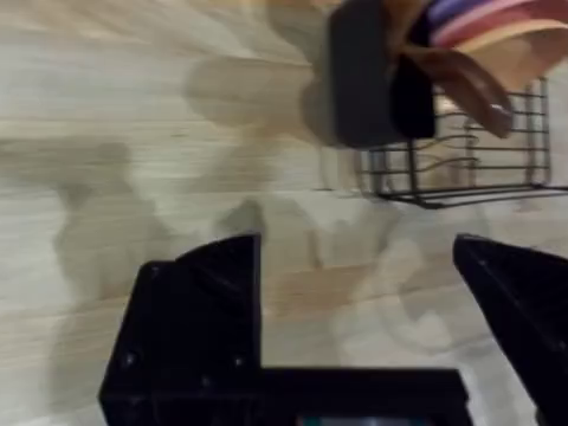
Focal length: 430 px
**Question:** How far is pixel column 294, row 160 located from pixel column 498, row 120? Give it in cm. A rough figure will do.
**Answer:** 23 cm

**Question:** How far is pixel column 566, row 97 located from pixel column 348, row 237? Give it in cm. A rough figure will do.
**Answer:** 53 cm

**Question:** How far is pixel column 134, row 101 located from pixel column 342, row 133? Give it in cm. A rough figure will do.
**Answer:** 21 cm

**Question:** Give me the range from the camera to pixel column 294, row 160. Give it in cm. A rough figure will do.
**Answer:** 48 cm

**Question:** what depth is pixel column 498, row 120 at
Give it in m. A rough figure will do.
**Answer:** 0.29 m

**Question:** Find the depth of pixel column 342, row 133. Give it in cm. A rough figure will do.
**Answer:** 46 cm

